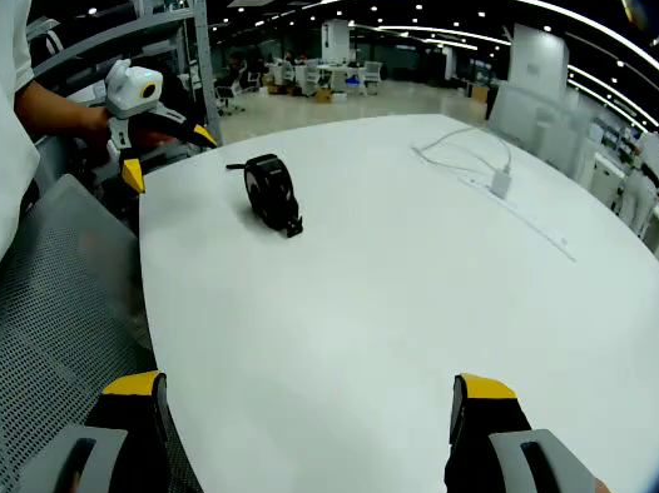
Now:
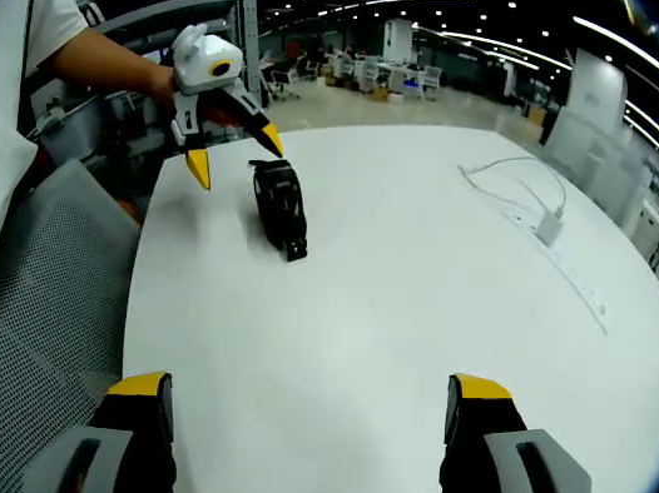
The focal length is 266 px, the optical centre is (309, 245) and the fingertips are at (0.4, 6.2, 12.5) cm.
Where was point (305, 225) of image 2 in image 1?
[297, 206]
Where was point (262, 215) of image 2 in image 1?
[254, 207]
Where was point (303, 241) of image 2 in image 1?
[298, 218]
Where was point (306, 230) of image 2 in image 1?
[298, 210]
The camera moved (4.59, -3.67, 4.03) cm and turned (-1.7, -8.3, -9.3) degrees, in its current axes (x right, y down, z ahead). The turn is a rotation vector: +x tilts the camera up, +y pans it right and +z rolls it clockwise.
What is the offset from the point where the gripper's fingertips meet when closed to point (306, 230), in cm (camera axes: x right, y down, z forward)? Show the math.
Same point in image 1: (298, 210)
Lens distortion: small
Corrected for the turn = (298, 210) rotated by (1.7, 8.3, 9.3) degrees = (343, 204)
Parallax in x = 343 - 306 = 37 px
Pixels from centre = 343 - 309 = 34 px
Depth = (focal length * move right - pixels from centre * move ahead) / parallax = (266 * 4.59 - 34 * 4.03) / 37 = (1220.94 - 137.02) / 37 = 1083.92 / 37 = 29.3 cm
Right of the camera = (x - centre x) * depth / focal length = (306 - 309) * 29.3 / 266 = -0.3 cm
Down from the camera = (y - centre y) * depth / focal length = (230 - 245) * 29.3 / 266 = -1.7 cm
Offset = (right, down, depth) - fingertips = (-0.3, -1.7, 29.3) - (0.4, 6.2, 12.5) = (-0.7, -7.9, 16.8) cm
Would closing now pinch that exact spot? no
